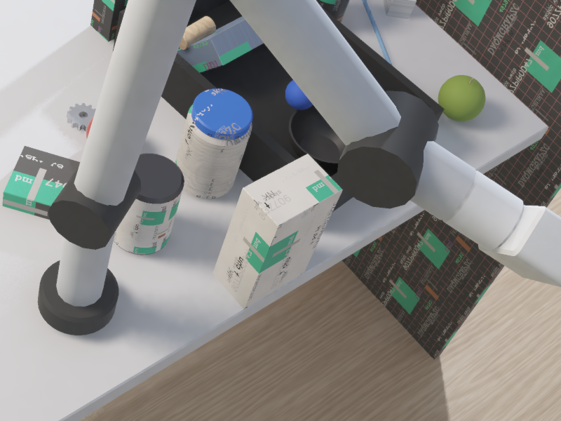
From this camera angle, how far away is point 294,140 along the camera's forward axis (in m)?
1.391

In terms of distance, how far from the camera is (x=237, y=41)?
1424 mm

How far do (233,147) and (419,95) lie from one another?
1.049ft

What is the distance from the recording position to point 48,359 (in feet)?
3.804

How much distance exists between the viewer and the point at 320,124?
146.0cm

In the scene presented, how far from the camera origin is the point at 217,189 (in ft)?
4.379

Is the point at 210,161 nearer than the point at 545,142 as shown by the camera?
Yes

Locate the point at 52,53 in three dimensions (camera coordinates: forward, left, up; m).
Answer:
(1.440, 0.310, 0.213)

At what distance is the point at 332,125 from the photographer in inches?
33.54

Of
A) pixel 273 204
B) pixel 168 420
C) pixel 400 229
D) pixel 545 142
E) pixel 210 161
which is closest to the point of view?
pixel 273 204

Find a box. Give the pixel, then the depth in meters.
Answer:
[37,181], 1.267 meters

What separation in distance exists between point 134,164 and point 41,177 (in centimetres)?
31.2

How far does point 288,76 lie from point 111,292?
0.484m

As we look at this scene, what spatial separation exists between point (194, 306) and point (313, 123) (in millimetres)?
347

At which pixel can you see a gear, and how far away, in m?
(80, 112), 1.377 m

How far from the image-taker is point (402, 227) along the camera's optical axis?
2.306m

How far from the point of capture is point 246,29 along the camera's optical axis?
143.6cm

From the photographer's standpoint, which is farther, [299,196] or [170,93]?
[170,93]

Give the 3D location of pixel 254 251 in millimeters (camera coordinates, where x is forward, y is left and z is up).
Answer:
(1191, 30, -46)
